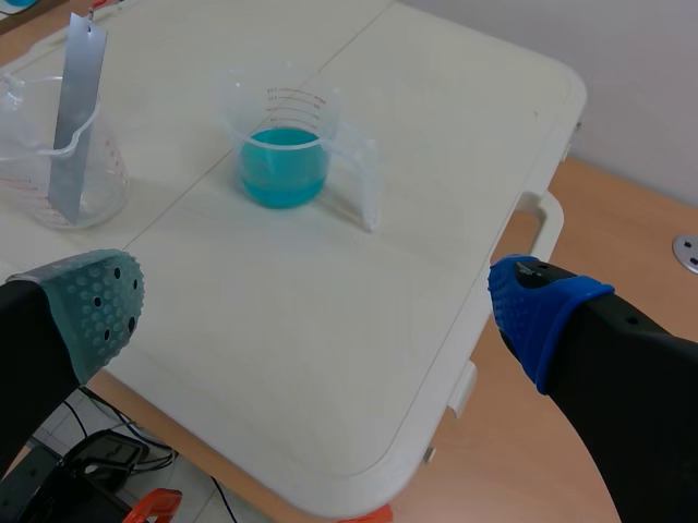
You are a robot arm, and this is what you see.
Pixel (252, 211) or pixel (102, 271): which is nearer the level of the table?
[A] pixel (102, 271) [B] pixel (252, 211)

[B] pixel (252, 211)

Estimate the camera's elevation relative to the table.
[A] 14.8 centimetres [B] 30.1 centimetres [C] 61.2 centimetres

[B] 30.1 centimetres

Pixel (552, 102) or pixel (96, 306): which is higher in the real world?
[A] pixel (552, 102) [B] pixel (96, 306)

[B] pixel (96, 306)

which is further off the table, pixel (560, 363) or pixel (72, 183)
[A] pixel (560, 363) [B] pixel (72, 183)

[A] pixel (560, 363)

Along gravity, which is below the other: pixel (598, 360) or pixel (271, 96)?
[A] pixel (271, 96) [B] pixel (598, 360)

[A] pixel (271, 96)

